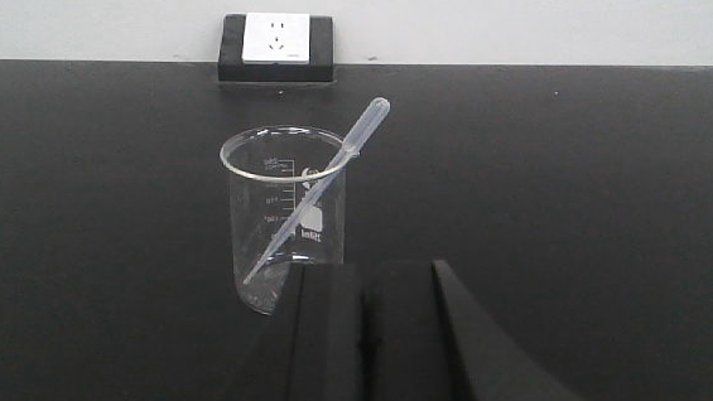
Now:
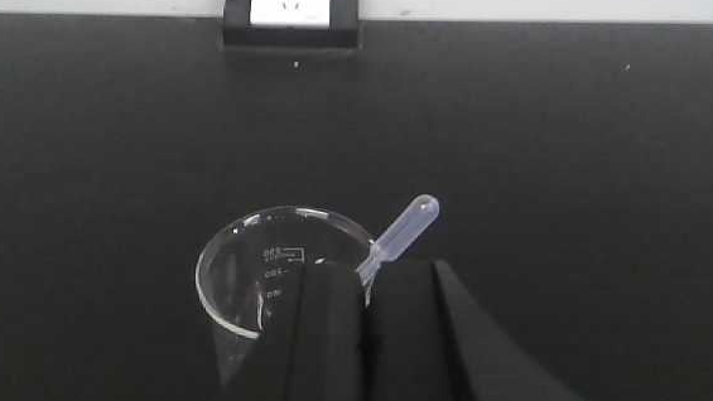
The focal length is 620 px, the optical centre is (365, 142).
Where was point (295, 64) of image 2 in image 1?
[280, 92]
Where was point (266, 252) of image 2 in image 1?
[267, 159]
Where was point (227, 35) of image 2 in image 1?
[222, 73]
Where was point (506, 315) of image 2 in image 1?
[451, 236]
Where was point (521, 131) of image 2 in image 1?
[468, 132]
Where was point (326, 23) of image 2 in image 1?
[306, 60]
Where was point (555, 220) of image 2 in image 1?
[493, 183]
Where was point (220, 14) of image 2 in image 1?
[215, 59]
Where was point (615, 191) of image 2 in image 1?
[541, 166]
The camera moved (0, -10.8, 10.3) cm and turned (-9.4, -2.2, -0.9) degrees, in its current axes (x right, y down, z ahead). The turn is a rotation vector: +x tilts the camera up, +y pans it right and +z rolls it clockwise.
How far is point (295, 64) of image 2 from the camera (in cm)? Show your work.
Match in image 1: (280, 92)
Lens distortion: small
With the camera's turn undone = (280, 92) rotated by (9.4, 2.2, 0.9) degrees = (304, -13)
Disparity in y = -13 - 64 = -77 px
Pixels from centre = -13 - 142 = -155 px
Depth = (focal length * move down - pixels from centre * move ahead) / disparity = (620 * (-10.8) - (-155) * 10.3) / (-77) = (-6696 - (-1596.5)) / (-77) = -5099.5 / (-77) = 66.2 cm
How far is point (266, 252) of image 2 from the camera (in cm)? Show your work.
Match in image 1: (267, 159)
Lens distortion: small
With the camera's turn undone = (267, 159) rotated by (9.4, 2.2, 0.9) degrees = (291, 56)
Disparity in y = 56 - 252 = -196 px
Pixels from centre = 56 - 142 = -86 px
Depth = (focal length * move down - pixels from centre * move ahead) / disparity = (620 * (-10.8) - (-86) * 10.3) / (-196) = (-6696 - (-885.8)) / (-196) = -5810.2 / (-196) = 29.6 cm
